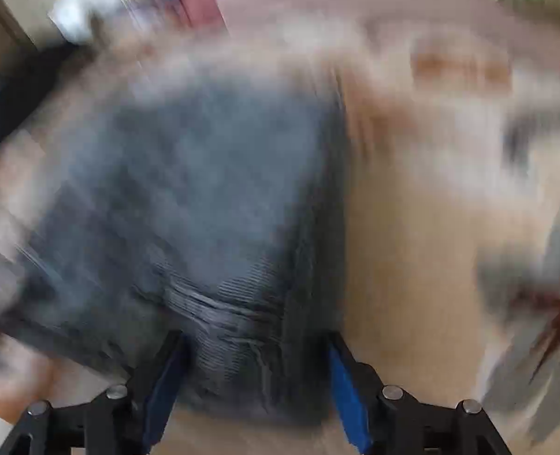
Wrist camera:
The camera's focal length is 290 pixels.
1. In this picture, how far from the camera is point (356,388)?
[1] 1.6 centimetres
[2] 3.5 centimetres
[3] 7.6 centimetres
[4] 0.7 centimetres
3
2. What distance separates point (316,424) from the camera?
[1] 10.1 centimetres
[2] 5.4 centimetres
1
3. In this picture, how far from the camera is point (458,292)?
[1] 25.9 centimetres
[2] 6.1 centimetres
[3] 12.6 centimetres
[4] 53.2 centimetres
3
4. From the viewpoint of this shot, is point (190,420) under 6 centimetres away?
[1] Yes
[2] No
2
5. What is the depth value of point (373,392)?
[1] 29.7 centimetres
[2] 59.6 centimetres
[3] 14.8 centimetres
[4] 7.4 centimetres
4
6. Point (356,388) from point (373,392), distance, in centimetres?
0.6 centimetres
